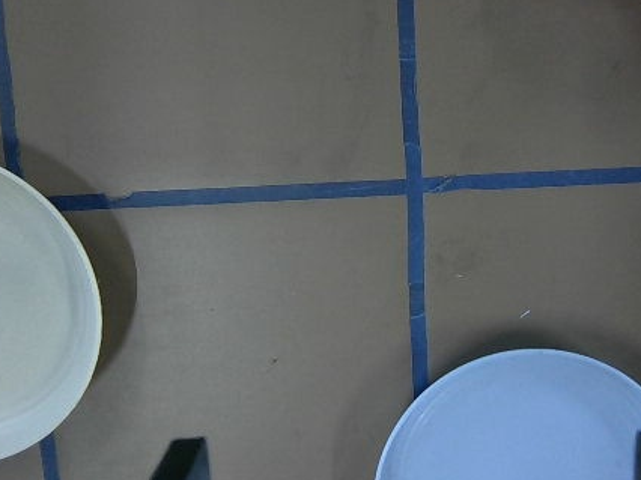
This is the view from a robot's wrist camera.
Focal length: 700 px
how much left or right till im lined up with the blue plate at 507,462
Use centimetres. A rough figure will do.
right: 8
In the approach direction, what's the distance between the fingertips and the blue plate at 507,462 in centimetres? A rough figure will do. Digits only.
29
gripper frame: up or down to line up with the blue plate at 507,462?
down
